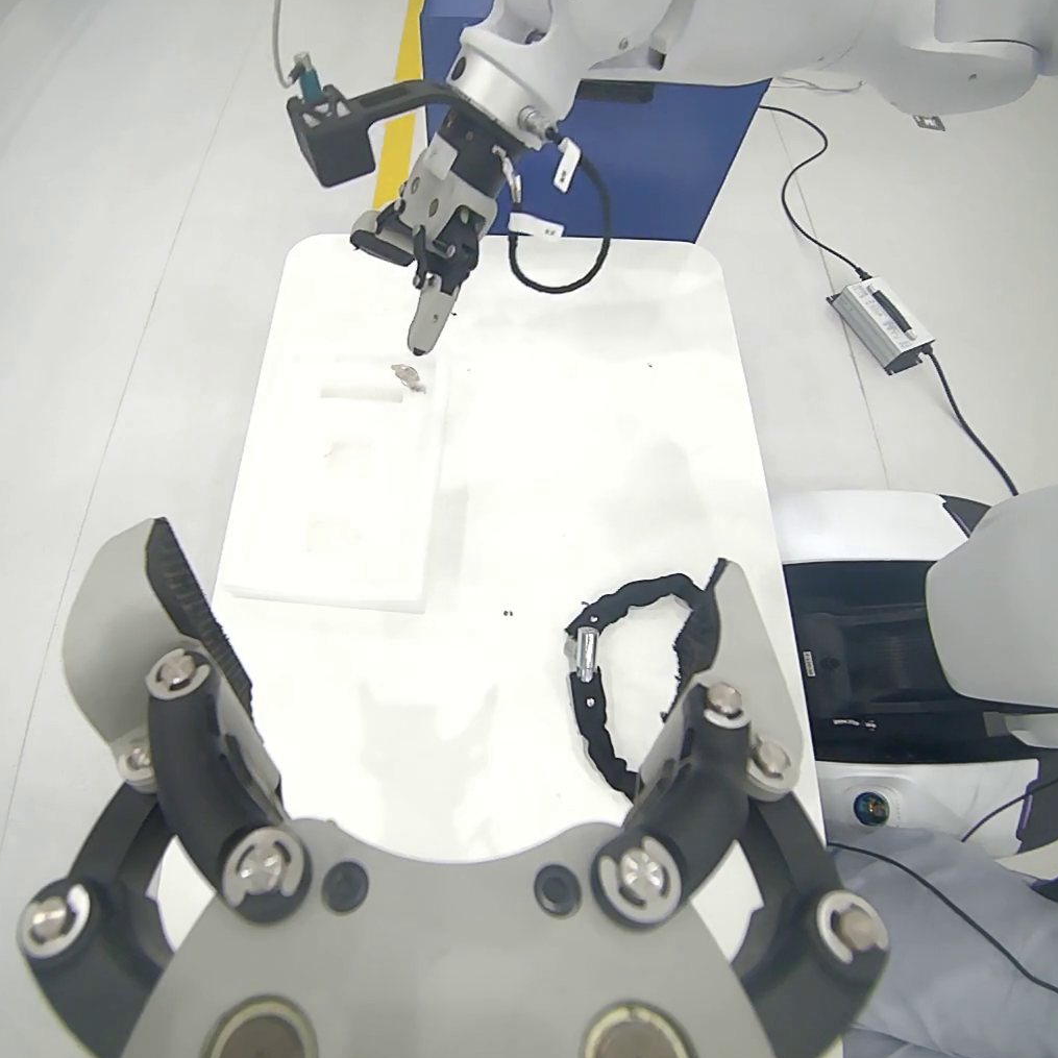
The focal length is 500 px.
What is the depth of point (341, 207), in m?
1.540
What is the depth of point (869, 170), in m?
1.627
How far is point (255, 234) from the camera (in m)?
1.506
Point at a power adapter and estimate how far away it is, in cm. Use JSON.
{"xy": [870, 309], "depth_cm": 132.9}
